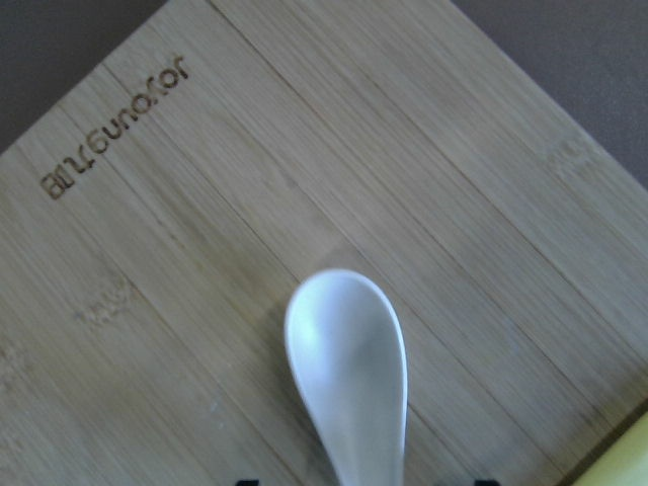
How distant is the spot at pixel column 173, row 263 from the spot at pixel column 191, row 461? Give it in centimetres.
6.9
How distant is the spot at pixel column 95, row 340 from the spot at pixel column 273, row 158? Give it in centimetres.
9.1
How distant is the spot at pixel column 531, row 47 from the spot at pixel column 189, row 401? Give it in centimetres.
17.9
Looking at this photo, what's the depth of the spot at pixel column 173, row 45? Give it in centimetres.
17.5
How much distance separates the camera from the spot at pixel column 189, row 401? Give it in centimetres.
16.4
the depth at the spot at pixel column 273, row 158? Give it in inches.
6.6
